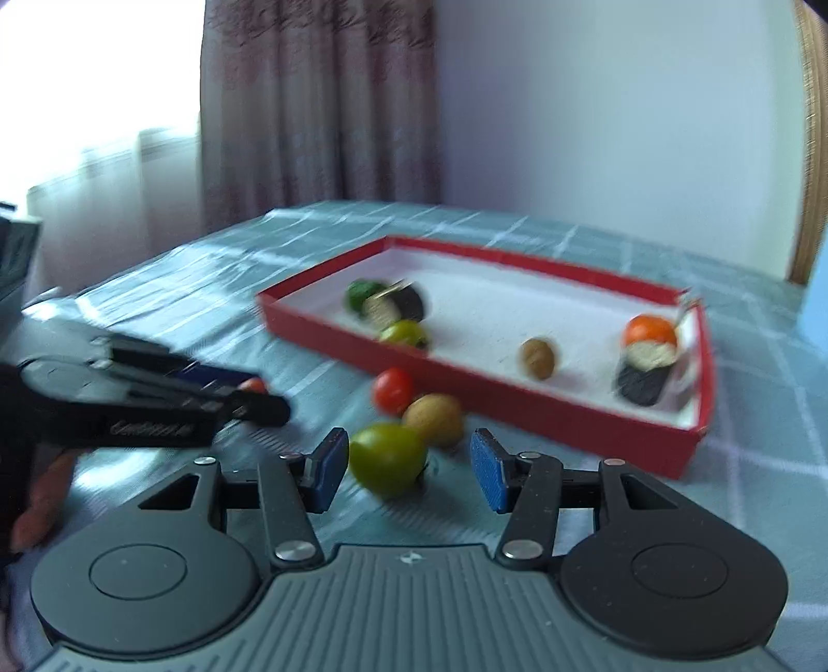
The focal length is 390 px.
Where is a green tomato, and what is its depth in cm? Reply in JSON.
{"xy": [407, 332], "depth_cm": 23.4}
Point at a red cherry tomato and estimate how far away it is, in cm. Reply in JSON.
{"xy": [392, 391], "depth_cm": 20.9}
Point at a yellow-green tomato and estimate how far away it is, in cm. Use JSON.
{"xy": [386, 460], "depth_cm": 13.9}
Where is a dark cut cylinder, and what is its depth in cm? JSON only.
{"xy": [648, 362], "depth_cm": 19.4}
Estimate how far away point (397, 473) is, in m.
0.142
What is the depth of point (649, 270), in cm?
41.2
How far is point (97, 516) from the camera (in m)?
0.138
